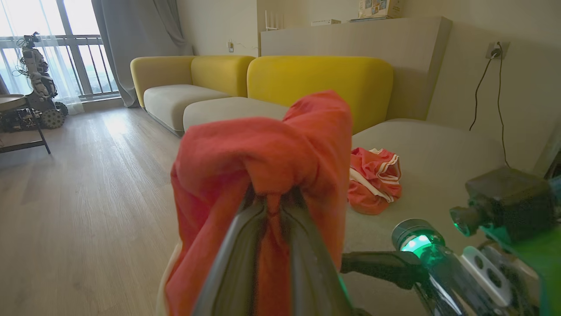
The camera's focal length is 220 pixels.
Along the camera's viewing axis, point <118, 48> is 2.7 m out.
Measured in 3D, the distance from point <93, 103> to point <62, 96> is 0.3 m.
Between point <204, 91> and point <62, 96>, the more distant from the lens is point <62, 96>.
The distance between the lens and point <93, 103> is 2.8 m.
